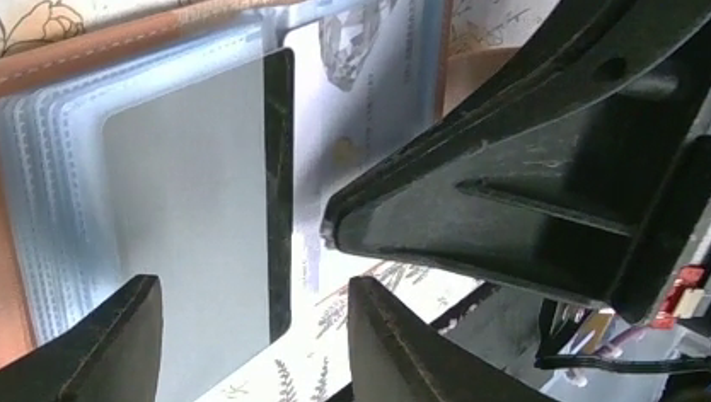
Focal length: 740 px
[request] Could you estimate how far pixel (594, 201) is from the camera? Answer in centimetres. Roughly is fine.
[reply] Roughly 20 cm.
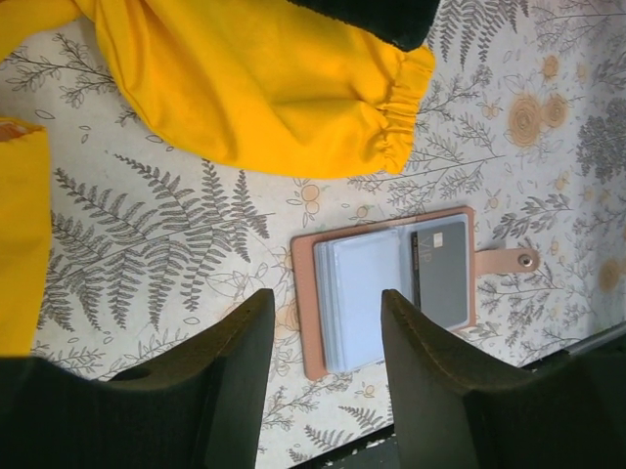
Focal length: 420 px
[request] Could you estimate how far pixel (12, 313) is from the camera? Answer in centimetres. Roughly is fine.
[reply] Roughly 21 cm.
